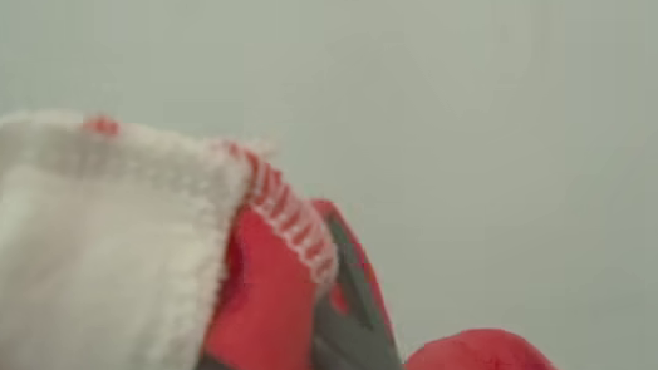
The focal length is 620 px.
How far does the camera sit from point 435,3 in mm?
513

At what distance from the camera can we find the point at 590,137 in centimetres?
49.9

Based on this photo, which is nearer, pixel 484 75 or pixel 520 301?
pixel 484 75

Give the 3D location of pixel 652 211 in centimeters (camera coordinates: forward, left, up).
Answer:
(50.1, -26.6, -2.2)

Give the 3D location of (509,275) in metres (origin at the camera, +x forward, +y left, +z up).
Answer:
(0.589, -0.175, -0.088)

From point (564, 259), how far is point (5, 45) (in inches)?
27.99

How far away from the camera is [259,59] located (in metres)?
0.616

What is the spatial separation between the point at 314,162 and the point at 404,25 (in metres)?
0.176

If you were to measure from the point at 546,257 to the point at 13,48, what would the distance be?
2.242ft

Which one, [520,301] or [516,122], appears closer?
[516,122]

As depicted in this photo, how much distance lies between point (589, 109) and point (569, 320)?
21.2 cm

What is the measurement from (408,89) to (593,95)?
155mm

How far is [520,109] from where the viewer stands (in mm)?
517

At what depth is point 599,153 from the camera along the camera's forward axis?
0.501m

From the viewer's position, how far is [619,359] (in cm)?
57.2

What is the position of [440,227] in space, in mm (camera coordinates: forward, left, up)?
(603, -110, -42)

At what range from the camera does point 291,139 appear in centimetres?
64.1

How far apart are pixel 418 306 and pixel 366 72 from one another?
26.1 cm

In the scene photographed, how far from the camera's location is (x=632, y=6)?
447 millimetres

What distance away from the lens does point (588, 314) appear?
0.568 meters
